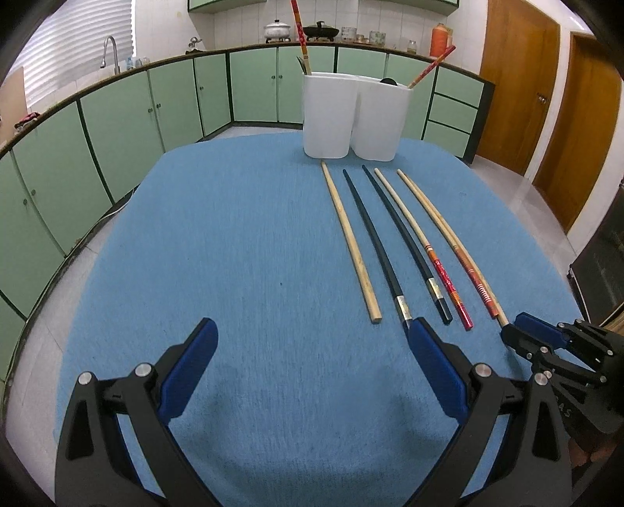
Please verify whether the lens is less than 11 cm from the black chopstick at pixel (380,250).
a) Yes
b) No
b)
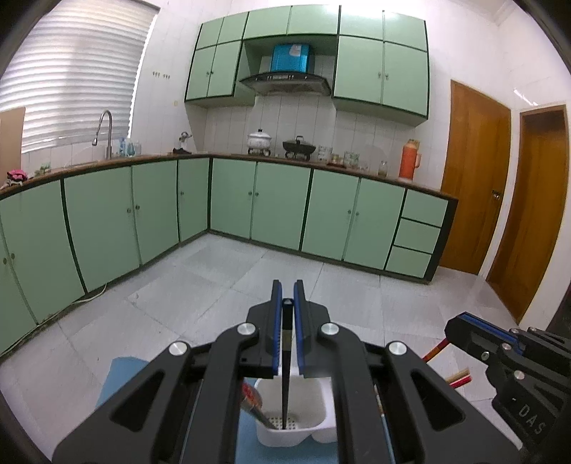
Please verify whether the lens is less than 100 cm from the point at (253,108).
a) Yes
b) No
b)
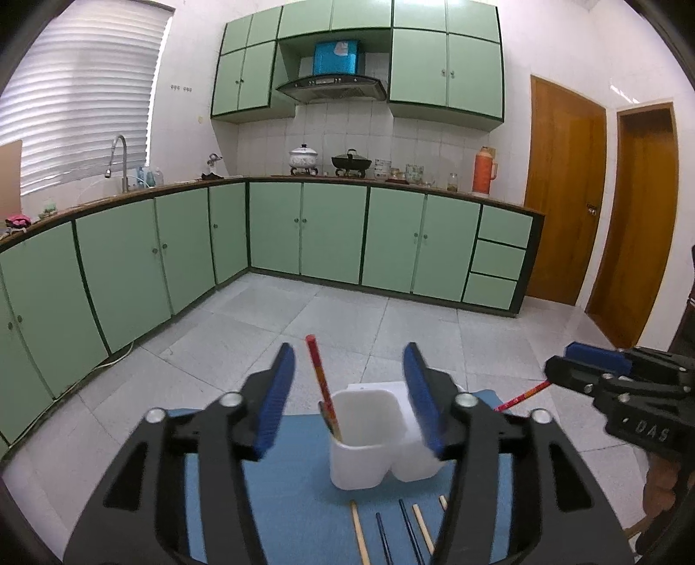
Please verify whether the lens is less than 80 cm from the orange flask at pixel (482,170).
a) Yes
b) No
b)
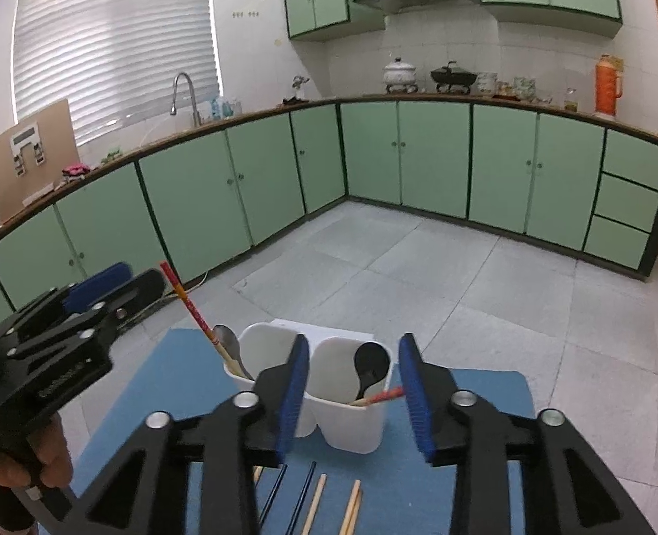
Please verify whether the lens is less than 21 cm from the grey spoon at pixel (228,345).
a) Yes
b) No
b)
